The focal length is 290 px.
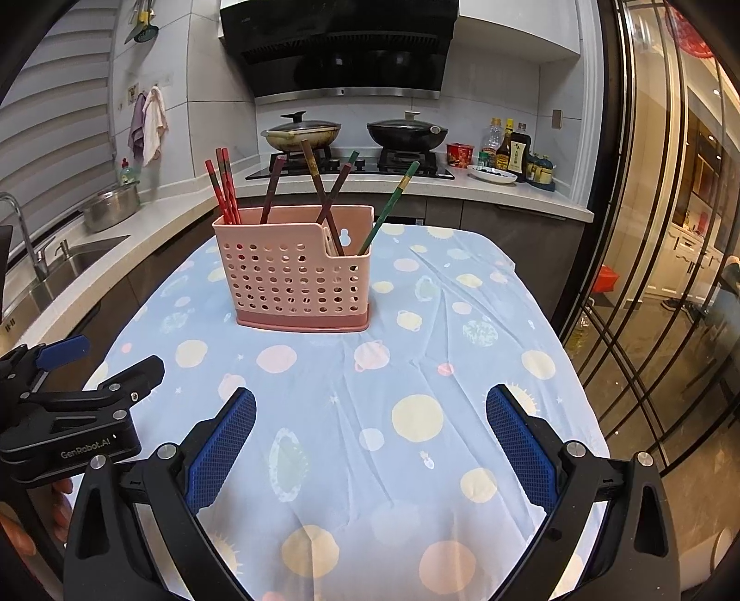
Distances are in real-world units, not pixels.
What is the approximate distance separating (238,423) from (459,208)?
0.91 meters

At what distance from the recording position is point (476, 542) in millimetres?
163

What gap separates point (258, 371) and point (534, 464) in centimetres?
29.6

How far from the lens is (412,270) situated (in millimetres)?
490

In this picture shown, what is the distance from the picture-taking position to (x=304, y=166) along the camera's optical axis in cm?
99.2

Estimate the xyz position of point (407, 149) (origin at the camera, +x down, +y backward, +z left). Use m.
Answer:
(-0.615, -0.962, -0.136)

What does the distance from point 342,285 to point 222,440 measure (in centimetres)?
25.9

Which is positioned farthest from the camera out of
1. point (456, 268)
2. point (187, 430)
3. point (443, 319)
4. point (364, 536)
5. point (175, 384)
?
point (456, 268)

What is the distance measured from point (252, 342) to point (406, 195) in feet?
2.27

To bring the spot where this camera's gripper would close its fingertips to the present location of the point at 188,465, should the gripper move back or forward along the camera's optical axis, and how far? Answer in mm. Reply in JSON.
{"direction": "back", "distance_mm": 67}

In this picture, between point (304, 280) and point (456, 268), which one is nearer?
point (304, 280)

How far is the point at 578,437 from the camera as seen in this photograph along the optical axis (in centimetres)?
23.2

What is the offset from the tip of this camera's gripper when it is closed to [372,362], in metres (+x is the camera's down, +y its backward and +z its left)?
(0.022, -0.194, 0.000)

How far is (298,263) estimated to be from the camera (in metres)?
0.31

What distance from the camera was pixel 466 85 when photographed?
100.5 centimetres

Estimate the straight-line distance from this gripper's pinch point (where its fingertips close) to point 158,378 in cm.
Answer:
12.9

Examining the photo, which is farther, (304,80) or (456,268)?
(304,80)

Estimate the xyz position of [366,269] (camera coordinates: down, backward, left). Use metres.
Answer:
(-0.047, -0.320, 0.007)

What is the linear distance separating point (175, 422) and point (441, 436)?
0.28 metres

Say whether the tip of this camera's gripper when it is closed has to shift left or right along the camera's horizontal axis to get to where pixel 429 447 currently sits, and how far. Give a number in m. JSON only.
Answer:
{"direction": "right", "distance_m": 0.052}

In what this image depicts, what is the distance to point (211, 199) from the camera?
2.450 feet

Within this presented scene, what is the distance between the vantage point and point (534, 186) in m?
0.98

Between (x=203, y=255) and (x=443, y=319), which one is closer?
(x=443, y=319)

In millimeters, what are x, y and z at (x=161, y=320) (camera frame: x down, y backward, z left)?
(15, -363, 332)

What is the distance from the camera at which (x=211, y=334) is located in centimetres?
34.6

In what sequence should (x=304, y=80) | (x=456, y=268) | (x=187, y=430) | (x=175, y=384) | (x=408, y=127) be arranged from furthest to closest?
1. (x=304, y=80)
2. (x=408, y=127)
3. (x=456, y=268)
4. (x=175, y=384)
5. (x=187, y=430)

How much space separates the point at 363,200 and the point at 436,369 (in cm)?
68.6
